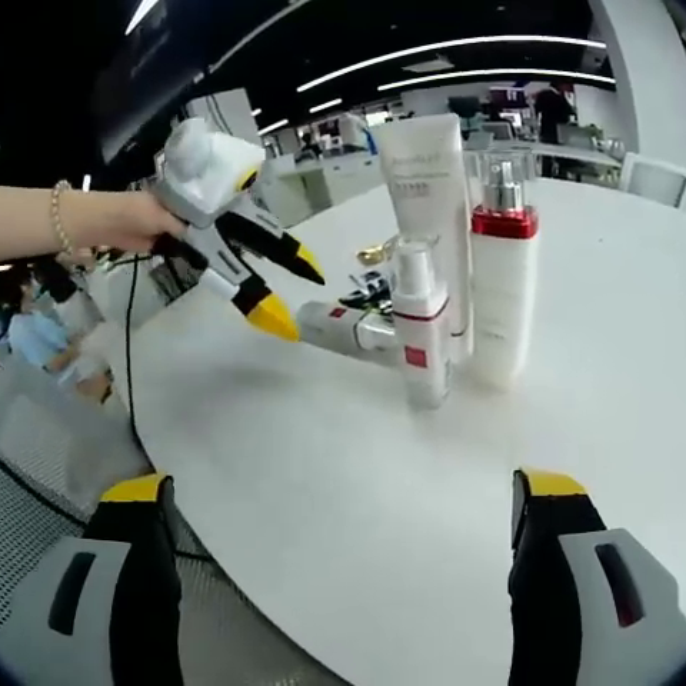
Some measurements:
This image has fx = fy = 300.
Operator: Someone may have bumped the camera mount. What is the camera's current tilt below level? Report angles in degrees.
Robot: 36
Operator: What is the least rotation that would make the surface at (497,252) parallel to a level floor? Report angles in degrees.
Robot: 89
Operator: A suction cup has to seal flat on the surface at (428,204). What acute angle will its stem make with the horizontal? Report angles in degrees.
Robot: 6
